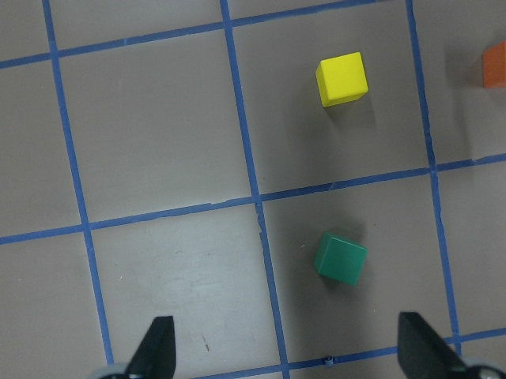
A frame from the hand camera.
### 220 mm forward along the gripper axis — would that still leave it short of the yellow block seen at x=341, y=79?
Yes

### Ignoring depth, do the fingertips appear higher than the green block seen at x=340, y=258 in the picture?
No

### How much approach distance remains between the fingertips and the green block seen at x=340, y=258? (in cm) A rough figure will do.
29

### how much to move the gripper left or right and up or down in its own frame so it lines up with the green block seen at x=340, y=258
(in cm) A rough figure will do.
right: 9, down: 6

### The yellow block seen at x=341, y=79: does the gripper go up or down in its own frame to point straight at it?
up

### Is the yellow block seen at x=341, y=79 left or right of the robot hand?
right

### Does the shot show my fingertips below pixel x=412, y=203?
Yes

